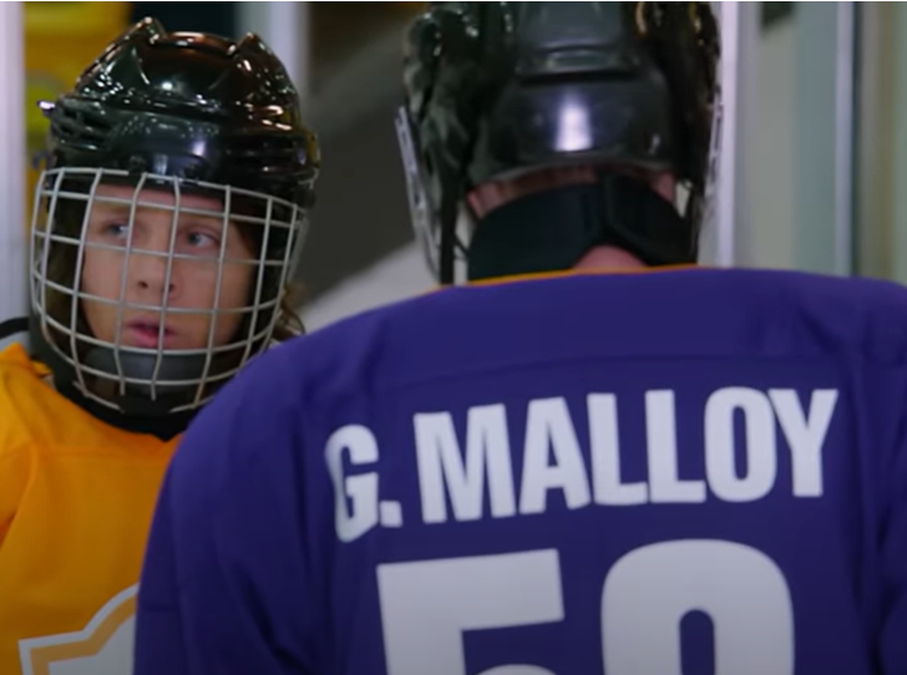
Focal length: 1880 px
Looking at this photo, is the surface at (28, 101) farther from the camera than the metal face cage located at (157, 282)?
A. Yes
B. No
A. Yes

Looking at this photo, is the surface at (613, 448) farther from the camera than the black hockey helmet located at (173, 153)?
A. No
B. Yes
A. No

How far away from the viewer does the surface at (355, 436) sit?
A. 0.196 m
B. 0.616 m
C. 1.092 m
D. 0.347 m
C. 1.092 m

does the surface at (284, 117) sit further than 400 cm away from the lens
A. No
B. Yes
A. No

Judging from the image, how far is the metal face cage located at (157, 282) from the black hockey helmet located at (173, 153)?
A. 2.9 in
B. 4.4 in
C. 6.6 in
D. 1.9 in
B. 4.4 in

